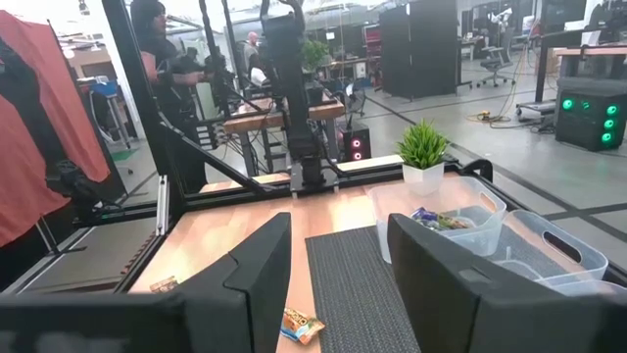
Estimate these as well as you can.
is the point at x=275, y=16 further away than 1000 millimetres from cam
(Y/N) N
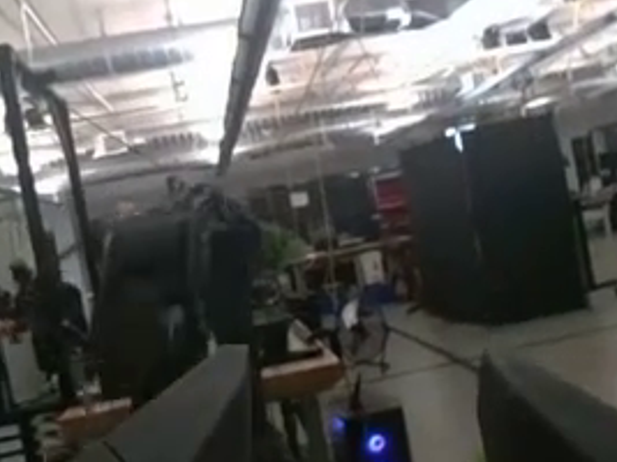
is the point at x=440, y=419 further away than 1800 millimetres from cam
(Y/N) Y
